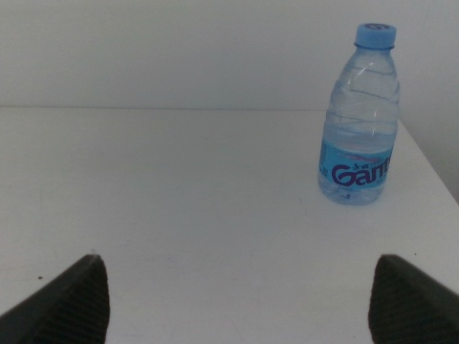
1. How far left/right must the TCP travel to sit in line with the bottle at (360, 127)? Report lengths in centimetres.
12.3 cm right
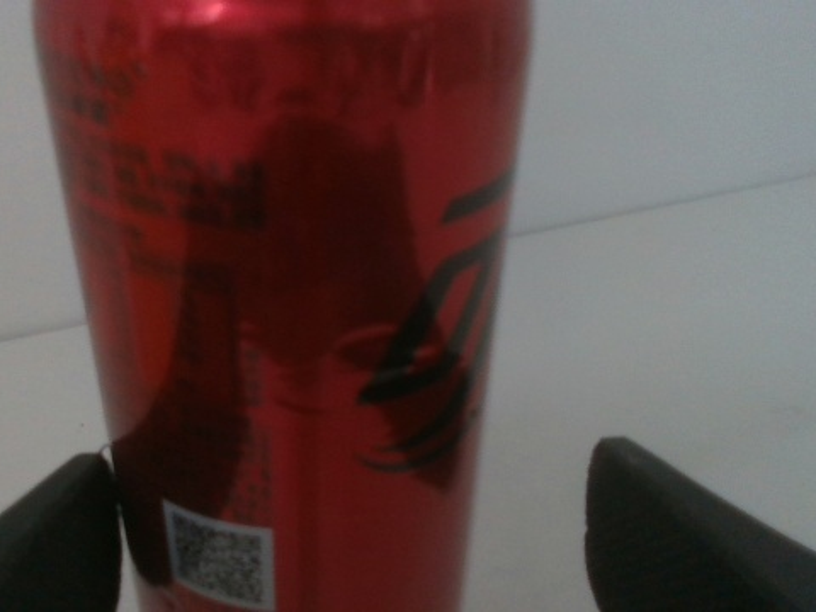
2. How far left/right must the TCP travel to sit in line with the red can at (286, 130)? Report lengths in centimetres.
0.9 cm left
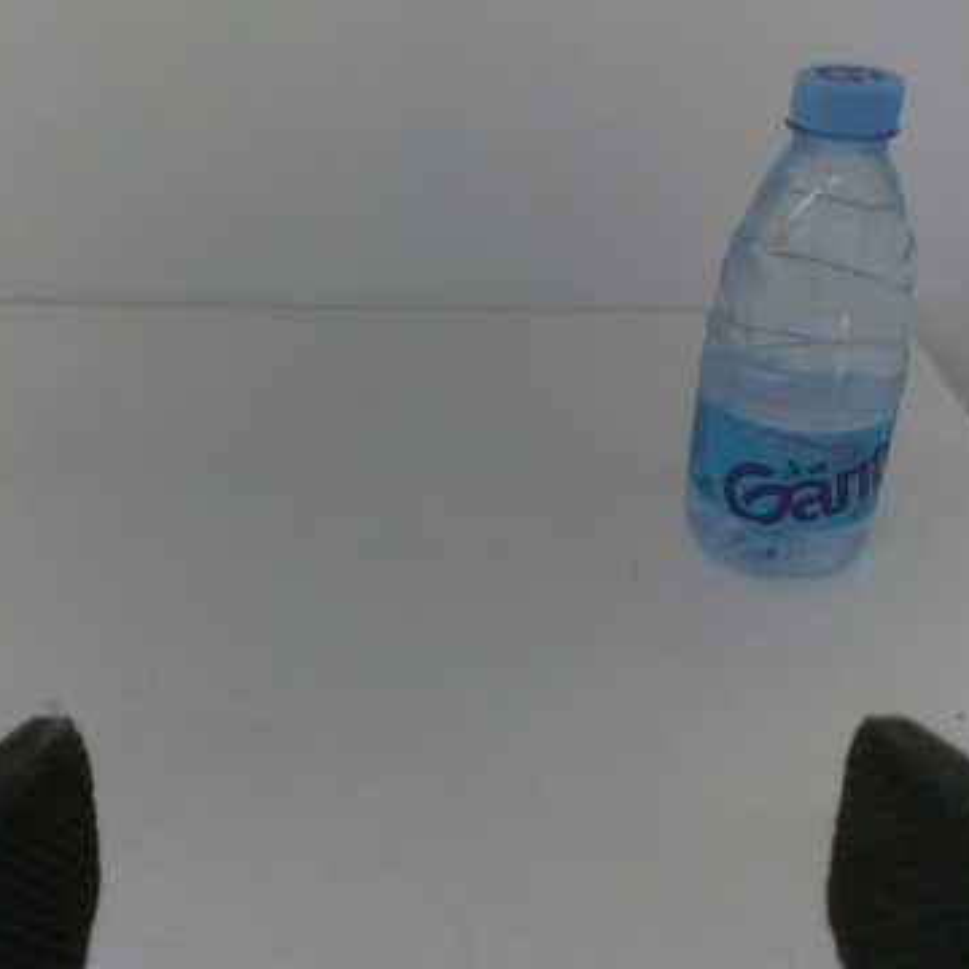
3. How far left/right must the TCP travel to sit in line with the bottle at (806, 359)? Report lengths in centimetres.
12.3 cm right
